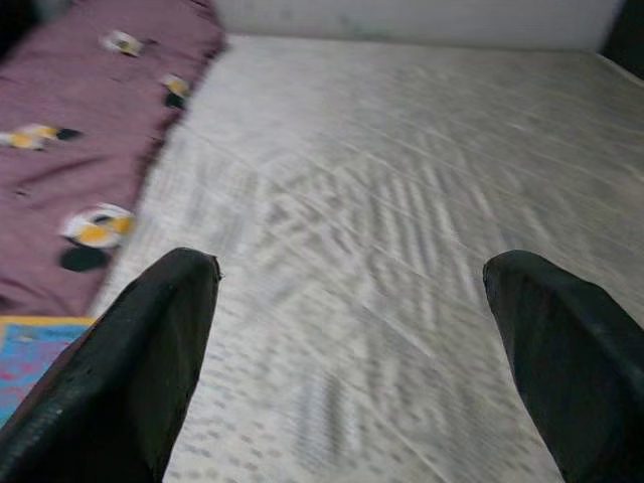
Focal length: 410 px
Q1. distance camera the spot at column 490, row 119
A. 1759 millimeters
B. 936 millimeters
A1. B.

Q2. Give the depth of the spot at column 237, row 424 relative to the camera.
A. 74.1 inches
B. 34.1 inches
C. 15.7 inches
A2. C.

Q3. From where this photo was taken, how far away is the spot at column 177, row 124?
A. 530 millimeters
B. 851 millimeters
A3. B.

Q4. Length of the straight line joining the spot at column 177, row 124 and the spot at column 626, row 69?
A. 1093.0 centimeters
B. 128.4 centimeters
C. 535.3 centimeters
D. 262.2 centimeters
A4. B.

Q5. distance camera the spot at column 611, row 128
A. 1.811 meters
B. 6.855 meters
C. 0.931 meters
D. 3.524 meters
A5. C.

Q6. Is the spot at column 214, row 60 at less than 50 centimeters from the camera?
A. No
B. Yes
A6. A.

